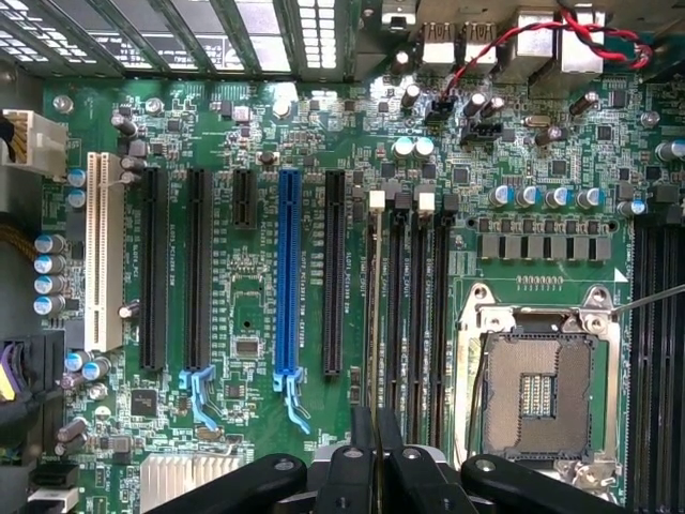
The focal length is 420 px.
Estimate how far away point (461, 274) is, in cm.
19.6
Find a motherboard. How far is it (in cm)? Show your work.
Position in the image: (274, 256)
Opposite edges: (37, 297), (630, 288)
Apparent size = sqrt((630 - 37)**2 + (297 - 288)**2) = 593 px
Physical size ~ 27.2 cm
Distance = focal length * physical size / apparent size = 420 * 27.2 / 593 = 19.3 cm
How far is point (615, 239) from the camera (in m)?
0.196
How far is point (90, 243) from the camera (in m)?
0.180
